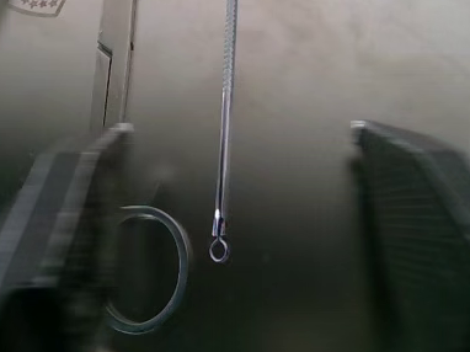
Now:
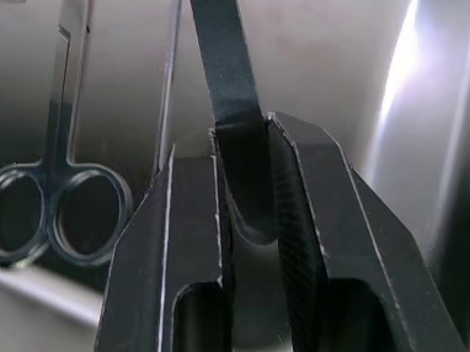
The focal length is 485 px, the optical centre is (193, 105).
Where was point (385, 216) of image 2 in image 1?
on the gripper
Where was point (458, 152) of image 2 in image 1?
out of view
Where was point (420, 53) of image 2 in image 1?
out of view
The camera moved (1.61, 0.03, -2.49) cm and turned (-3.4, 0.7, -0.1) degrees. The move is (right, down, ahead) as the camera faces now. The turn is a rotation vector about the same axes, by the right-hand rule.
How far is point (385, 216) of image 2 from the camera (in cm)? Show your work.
Same point in image 1: it moves with the camera, so can't triangulate
Depth by eye ≈ 6.5 cm
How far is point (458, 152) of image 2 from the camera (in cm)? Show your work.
Same point in image 1: out of view, so can't triangulate
Depth by eye ≈ 12.1 cm
